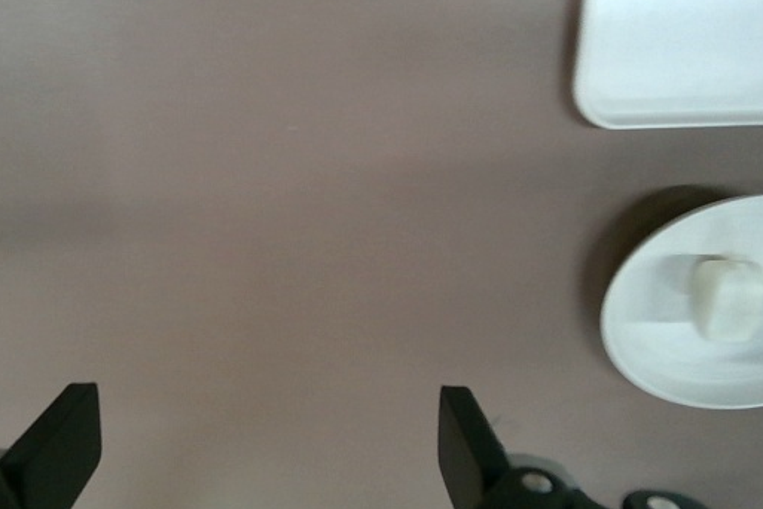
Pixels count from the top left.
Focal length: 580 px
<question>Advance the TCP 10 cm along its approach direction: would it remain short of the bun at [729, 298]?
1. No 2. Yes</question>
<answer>2</answer>
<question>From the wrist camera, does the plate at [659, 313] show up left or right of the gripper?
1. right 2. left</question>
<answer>1</answer>
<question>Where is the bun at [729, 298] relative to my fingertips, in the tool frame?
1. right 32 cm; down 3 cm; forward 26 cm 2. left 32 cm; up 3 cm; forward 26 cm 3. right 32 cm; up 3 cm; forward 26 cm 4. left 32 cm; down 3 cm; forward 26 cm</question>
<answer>1</answer>
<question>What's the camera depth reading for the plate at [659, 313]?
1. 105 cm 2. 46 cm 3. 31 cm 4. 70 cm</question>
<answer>2</answer>
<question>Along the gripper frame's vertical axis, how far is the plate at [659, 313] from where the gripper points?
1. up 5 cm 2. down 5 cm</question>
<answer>2</answer>
